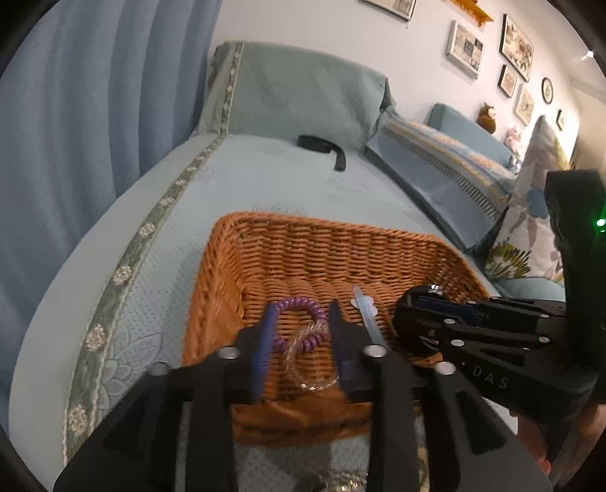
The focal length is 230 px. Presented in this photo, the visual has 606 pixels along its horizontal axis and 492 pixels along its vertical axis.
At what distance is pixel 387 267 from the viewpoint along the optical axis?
10.43 inches

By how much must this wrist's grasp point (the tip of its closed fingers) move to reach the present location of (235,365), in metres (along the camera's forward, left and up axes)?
(-0.057, 0.024, -0.006)

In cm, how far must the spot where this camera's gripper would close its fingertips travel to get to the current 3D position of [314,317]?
6.4

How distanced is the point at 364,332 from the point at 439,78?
1.546 metres

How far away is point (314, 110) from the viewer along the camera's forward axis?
0.860 meters

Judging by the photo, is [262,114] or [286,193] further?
[262,114]

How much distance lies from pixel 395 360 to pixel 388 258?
20.4cm

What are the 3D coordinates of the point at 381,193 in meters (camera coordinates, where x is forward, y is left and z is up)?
(0.572, -0.207, 0.149)

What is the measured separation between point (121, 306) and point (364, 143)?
1049 millimetres

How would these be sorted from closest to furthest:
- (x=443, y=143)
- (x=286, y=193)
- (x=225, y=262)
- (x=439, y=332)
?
1. (x=439, y=332)
2. (x=225, y=262)
3. (x=286, y=193)
4. (x=443, y=143)

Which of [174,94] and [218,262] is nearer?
[218,262]

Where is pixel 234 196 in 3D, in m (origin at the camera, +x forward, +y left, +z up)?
(0.381, 0.117, 0.092)

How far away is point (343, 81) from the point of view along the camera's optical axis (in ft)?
2.682

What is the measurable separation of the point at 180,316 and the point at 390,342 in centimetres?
19.5

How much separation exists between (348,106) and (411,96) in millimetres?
492

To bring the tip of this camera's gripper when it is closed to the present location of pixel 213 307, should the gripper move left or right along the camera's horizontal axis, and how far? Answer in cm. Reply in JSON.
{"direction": "left", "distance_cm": 5.5}

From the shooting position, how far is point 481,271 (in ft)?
1.306

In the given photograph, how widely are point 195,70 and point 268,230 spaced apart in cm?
91.6

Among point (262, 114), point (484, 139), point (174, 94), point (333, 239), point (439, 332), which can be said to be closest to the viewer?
point (439, 332)

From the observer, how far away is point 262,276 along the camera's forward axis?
0.773 ft

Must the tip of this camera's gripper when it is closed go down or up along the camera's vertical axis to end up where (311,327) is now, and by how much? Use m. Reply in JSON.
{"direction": "down", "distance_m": 0.024}

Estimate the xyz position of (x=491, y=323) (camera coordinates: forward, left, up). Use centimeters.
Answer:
(12.3, -13.9, -5.3)

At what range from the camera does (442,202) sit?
53.3 cm

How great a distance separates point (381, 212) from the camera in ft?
1.516

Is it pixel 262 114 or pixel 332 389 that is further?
pixel 262 114

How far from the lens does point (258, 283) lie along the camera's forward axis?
228 mm

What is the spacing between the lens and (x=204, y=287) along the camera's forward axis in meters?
0.142
